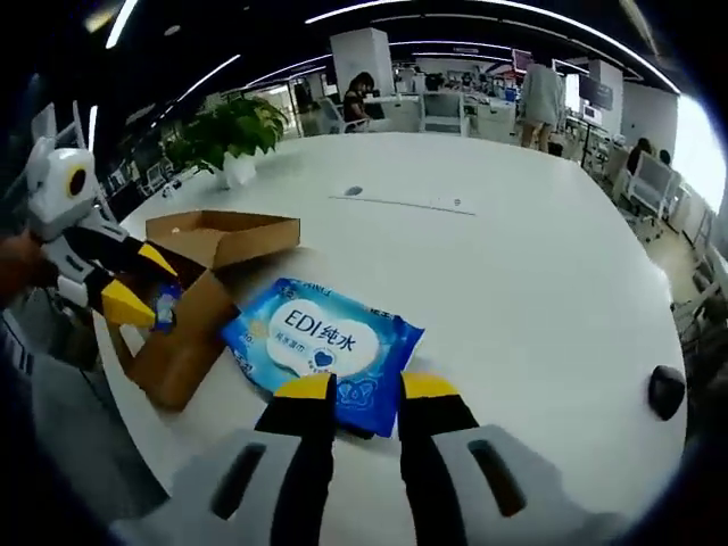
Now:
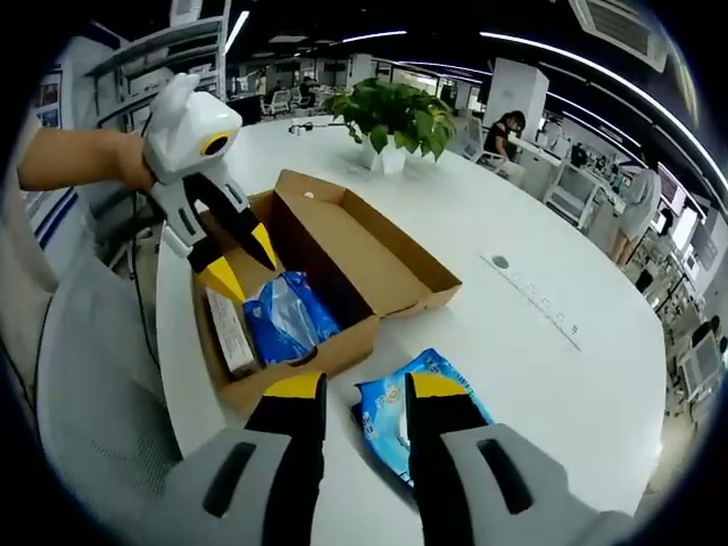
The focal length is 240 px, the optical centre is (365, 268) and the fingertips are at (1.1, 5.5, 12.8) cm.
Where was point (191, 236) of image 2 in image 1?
[80, 272]
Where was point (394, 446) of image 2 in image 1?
[273, 373]
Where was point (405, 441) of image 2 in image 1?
[283, 365]
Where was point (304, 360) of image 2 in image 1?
[170, 328]
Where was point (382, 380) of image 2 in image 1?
[239, 319]
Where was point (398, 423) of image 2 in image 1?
[267, 351]
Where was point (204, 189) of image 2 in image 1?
[85, 237]
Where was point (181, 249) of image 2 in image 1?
[77, 290]
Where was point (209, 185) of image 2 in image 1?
[89, 232]
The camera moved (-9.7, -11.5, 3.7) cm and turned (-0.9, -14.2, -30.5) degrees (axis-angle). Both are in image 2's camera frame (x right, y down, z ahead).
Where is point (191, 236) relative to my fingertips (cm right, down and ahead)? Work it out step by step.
Same point in image 1: (80, 272)
Lens distortion: too large to triangulate
Depth by eye ≈ 15.7 cm
Right of the camera ≈ -14.1 cm
Down from the camera ≈ -2.7 cm
From the fingertips = (right, down, depth) − fingertips = (-14.1, -2.7, 15.7) − (1.1, 5.5, 12.8) = (-15.2, -8.2, 2.9) cm
Between the fingers? no
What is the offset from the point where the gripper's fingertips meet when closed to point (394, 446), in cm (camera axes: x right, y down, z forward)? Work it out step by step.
Same point in image 1: (273, 373)
Lens distortion: too large to triangulate
Depth by eye ≈ 17.1 cm
Right of the camera ≈ 2.6 cm
Down from the camera ≈ 16.0 cm
From the fingertips = (right, down, depth) − fingertips = (2.6, 16.0, 17.1) − (1.1, 5.5, 12.8) = (1.5, 10.5, 4.3) cm
Between the fingers? no
